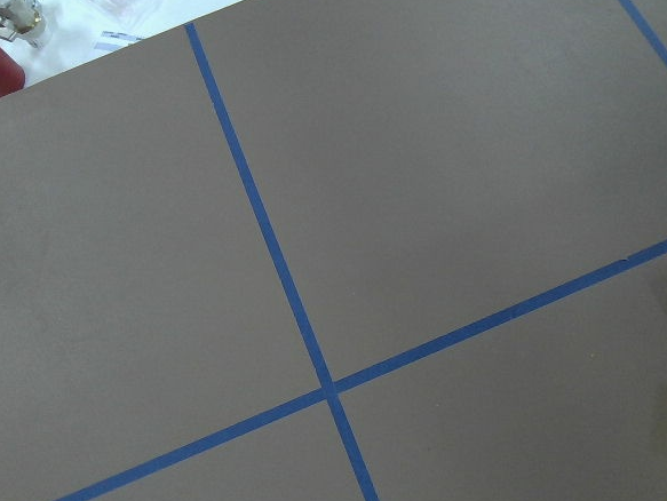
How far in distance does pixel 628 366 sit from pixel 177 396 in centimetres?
36.8

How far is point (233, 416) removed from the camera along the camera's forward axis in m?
0.44

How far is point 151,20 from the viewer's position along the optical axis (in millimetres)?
690

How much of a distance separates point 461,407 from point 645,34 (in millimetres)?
390

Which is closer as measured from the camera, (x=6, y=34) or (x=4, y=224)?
(x=4, y=224)

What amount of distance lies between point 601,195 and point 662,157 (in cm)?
6.7

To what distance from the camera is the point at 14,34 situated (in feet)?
2.32

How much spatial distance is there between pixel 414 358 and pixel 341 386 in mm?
64

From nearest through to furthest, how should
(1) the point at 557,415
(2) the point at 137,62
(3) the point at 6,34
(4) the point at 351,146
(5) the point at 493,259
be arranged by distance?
(1) the point at 557,415 < (5) the point at 493,259 < (4) the point at 351,146 < (2) the point at 137,62 < (3) the point at 6,34

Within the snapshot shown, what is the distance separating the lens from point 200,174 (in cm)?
50.5

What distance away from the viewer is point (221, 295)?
0.47 m

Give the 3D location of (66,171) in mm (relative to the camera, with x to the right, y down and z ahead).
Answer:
(-258, -77, 521)

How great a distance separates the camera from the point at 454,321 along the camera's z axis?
1.442 ft

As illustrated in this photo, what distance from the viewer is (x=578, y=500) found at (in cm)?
39.1

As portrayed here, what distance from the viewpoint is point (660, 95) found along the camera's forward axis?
18.85 inches

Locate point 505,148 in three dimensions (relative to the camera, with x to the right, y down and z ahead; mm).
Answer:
(155, -93, 480)

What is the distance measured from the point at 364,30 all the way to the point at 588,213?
27.7cm

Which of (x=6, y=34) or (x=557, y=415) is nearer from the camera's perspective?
(x=557, y=415)

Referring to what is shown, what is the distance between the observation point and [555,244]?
449 mm

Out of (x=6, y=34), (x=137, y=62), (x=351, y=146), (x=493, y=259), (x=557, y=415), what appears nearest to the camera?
(x=557, y=415)

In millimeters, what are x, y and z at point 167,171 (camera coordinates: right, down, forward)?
(-157, -75, 510)

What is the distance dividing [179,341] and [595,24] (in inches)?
19.18

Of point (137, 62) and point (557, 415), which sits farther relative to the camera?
point (137, 62)
